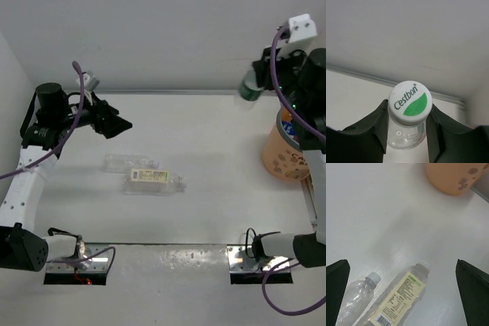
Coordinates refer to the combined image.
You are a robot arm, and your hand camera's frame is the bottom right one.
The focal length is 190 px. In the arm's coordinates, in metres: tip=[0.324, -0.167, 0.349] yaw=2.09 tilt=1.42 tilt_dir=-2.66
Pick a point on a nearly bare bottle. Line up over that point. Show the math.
Nearly bare bottle: at (357, 295)
Going straight down, the gripper lands at: (369, 318)
Gap right in the picture ≈ -0.028 m
Gap up in the picture ≈ 0.061 m
Picture right, in the arm's axes = (cos(yaw), sin(yaw)) = (cos(2.09), sin(2.09)) = (-0.496, 0.868)
Picture up, in the arm's axes = (-sin(yaw), cos(yaw)) = (-0.868, -0.496)
Move = gap right * picture right + gap up * picture up = -0.028 * (-0.496, 0.868) + 0.061 * (-0.868, -0.496) = (-0.039, -0.055) m
Target = tip + move = (0.324, -0.167) + (-0.039, -0.055) = (0.285, -0.222) m
Length of the move = sqrt((-0.039)^2 + (-0.055)^2) = 0.067 m
Lined up before the move (within 0.02 m)? 0.067 >= 0.02, so no
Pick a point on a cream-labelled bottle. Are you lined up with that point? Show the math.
Cream-labelled bottle: at (398, 300)
Going straight down, the gripper lands at: (369, 318)
Gap right in the picture ≈ 0.058 m
Gap up in the picture ≈ 0.037 m
Picture right, in the arm's axes = (cos(yaw), sin(yaw)) = (cos(2.09), sin(2.09)) = (-0.496, 0.868)
Picture up, in the arm's axes = (-sin(yaw), cos(yaw)) = (-0.868, -0.496)
Move = gap right * picture right + gap up * picture up = 0.058 * (-0.496, 0.868) + 0.037 * (-0.868, -0.496) = (-0.061, 0.032) m
Target = tip + move = (0.324, -0.167) + (-0.061, 0.032) = (0.263, -0.135) m
Length of the move = sqrt((-0.061)^2 + 0.032^2) = 0.069 m
Lined up (within 0.02 m)? 0.069 >= 0.02, so no
